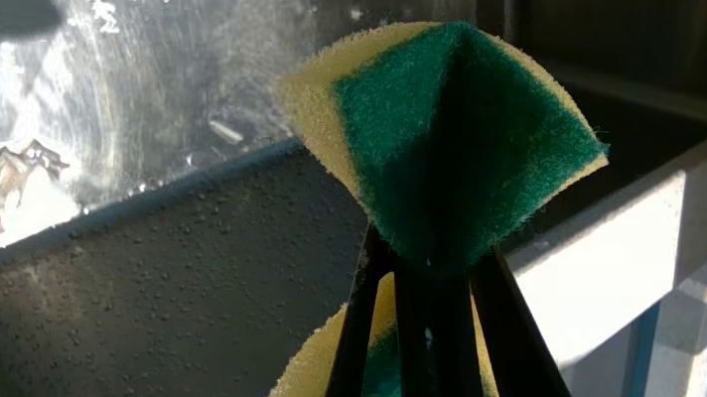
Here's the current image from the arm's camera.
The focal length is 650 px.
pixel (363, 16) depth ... 49cm.
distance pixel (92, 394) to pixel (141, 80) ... 20cm.
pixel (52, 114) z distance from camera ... 37cm.
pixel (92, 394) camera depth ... 28cm.
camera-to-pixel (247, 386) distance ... 29cm.
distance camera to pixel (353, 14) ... 48cm.
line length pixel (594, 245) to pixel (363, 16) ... 24cm.
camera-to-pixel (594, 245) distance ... 36cm.
